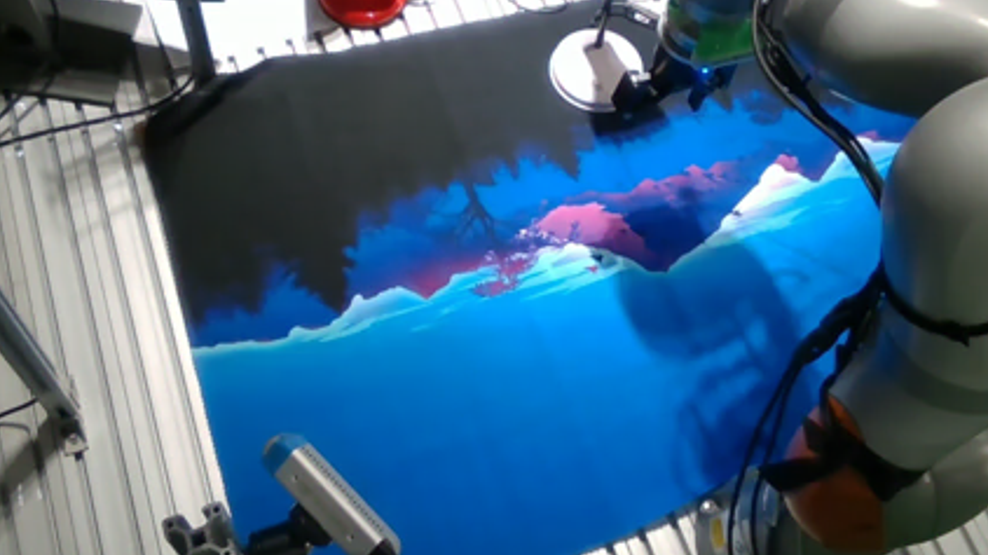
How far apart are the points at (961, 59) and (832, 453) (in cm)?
35.5
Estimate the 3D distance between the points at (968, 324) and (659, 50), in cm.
53.8
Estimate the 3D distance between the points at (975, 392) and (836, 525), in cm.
18.9
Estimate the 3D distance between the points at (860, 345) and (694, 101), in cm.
49.2
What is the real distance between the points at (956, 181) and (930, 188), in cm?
1.8
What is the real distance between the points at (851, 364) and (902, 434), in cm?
7.7
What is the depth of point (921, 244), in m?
0.743
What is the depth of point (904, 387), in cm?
87.4
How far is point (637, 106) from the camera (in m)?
1.278
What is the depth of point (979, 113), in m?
0.716
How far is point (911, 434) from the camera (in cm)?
88.6
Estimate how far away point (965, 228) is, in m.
0.713
